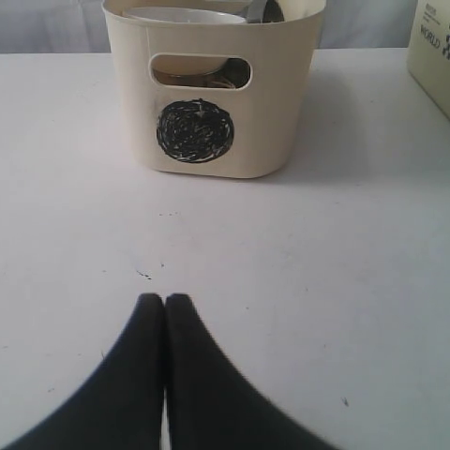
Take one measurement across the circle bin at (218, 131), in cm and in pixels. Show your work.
Actual size ≈ 15.1 cm
Edges: (119, 89), (304, 89)
Size in the image = 304 − 119 = 185 px
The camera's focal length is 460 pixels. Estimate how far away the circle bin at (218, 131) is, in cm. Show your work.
Depth = focal length × actual size ÷ size in the image = 460 × 15.1 ÷ 185 = 37.5 cm
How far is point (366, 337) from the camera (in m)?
0.285
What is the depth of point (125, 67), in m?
0.370
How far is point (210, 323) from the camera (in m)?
0.298
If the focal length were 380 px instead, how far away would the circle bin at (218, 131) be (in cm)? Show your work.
Depth = focal length × actual size ÷ size in the image = 380 × 15.1 ÷ 185 = 31.0 cm
